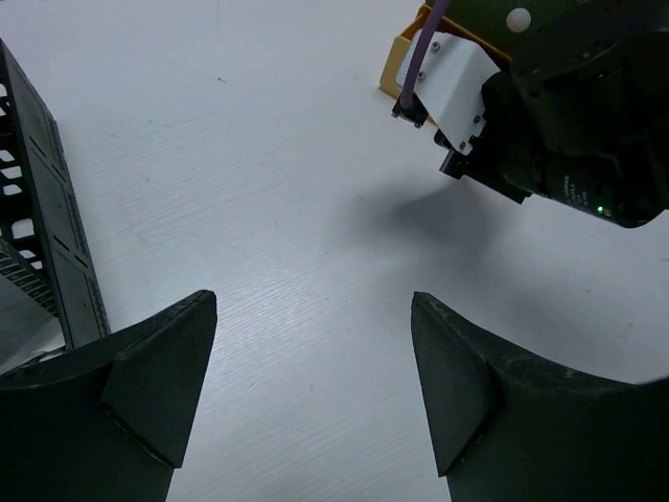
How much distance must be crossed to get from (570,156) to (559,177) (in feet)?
0.047

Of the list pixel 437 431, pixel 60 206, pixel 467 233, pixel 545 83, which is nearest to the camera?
pixel 437 431

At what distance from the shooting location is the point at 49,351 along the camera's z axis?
30.4 cm

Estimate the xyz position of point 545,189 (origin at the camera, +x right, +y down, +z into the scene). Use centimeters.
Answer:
(14.4, -4.3, 26.9)

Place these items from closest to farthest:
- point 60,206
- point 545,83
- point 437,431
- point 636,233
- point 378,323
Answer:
point 437,431
point 545,83
point 60,206
point 378,323
point 636,233

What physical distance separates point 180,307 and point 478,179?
26.1 cm

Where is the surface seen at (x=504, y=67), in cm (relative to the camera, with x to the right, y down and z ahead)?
(18.8, -19.8, 42.9)

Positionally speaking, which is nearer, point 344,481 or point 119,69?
point 344,481

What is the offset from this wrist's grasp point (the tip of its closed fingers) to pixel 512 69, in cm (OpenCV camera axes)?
(10.0, -11.1, 5.8)

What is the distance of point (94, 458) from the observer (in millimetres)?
74

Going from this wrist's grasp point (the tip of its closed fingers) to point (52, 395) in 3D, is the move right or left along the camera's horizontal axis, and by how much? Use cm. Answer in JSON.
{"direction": "left", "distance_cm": 3.7}

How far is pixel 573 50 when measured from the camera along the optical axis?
18.7 cm

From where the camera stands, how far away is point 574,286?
16.50 inches

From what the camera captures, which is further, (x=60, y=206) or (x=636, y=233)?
(x=636, y=233)

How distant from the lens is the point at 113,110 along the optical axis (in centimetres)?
40.2

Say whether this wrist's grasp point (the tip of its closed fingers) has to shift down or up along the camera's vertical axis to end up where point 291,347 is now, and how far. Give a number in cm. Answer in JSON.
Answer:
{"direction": "down", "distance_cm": 6.2}

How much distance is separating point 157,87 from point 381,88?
0.244 meters

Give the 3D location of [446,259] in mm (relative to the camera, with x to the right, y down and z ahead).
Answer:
(119, 5, 405)

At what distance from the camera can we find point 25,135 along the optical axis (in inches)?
11.02

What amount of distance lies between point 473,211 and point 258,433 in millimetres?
300

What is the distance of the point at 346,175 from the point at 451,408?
0.343 metres

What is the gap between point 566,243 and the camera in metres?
0.437

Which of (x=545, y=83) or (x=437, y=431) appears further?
(x=545, y=83)

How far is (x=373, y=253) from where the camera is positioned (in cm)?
39.4

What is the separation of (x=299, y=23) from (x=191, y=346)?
476 mm

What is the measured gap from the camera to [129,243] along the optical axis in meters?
0.357

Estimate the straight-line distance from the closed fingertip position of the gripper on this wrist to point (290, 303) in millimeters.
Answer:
216
